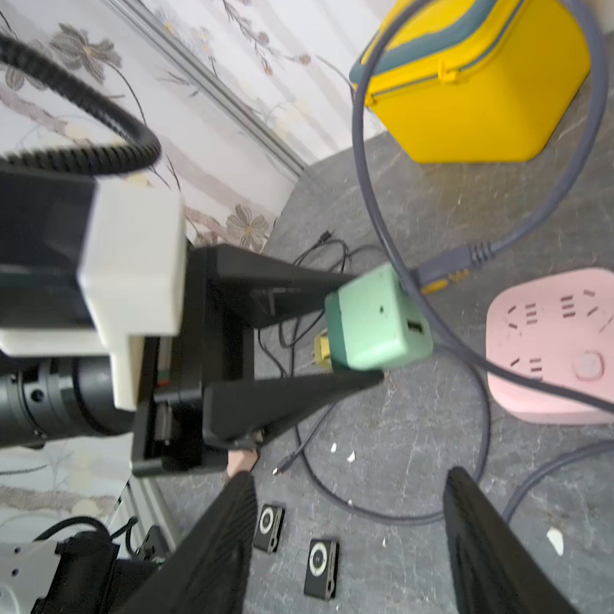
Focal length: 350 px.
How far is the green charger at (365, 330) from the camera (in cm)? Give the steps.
Physical size ~ 4.2 cm
Edge pixels: (341, 286), (386, 369)
Apparent size = sqrt((386 - 341)**2 + (369 - 286)**2) = 94 px
Distance from the camera = focal length * physical size / apparent size = 350 * 4.2 / 94 = 15.6 cm
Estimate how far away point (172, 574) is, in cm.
6.2
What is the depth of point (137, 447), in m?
0.13
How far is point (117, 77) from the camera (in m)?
0.68
